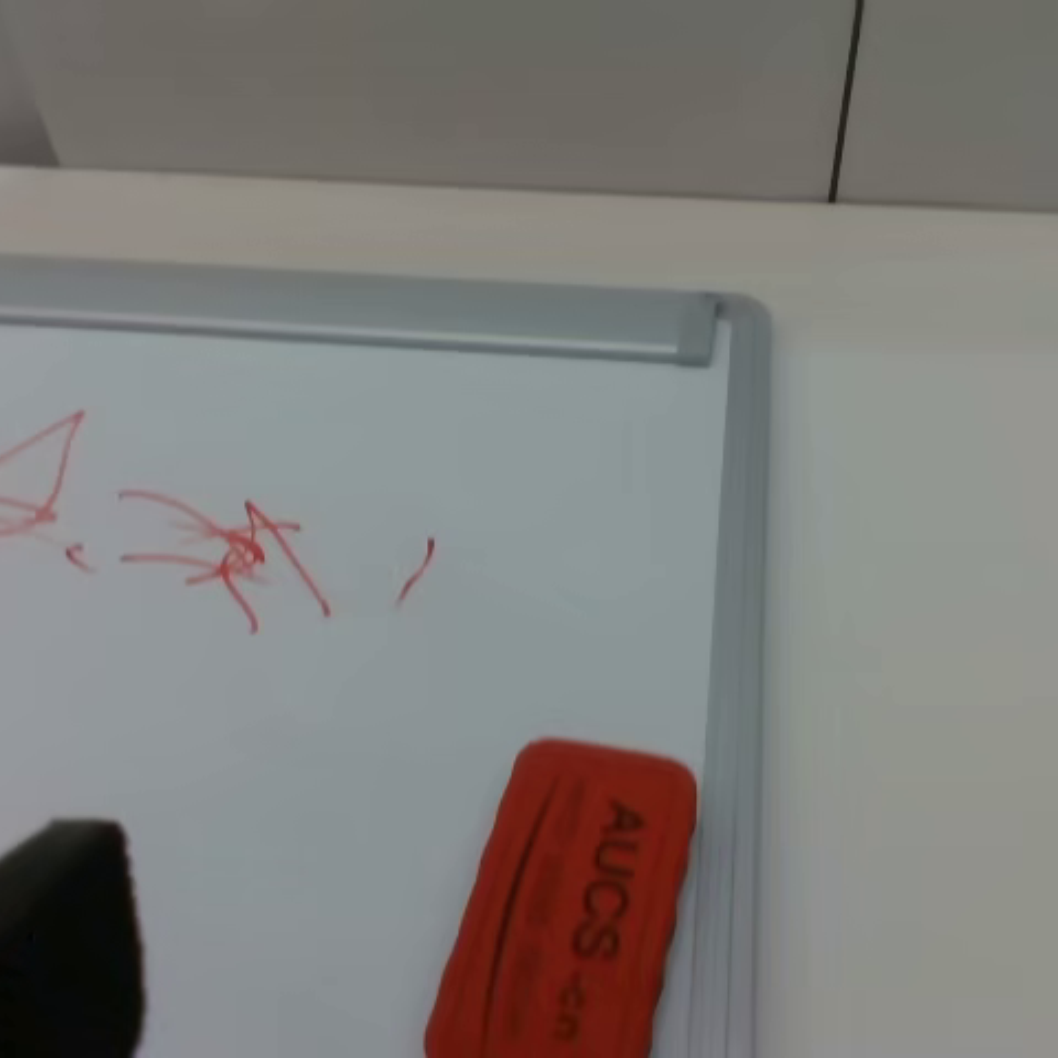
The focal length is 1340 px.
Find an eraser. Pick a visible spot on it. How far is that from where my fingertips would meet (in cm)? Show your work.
Where the fingertips would meet: pixel (632, 866), depth ≈ 12.0 cm
Eraser: pixel (567, 904), depth ≈ 38.1 cm
Ahead = object depth − fingertip depth = 38.1 − 12.0 = 26.1 cm
Right of the fingertips ≈ -1.3 cm
Down from the fingertips ≈ 7.5 cm
Distance = √(ahead² + right² + down²) = √(26.1² + (-1.3)² + 7.5²) = 27.2 cm
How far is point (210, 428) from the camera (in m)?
0.544
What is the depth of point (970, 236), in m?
0.644
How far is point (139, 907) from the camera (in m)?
0.112
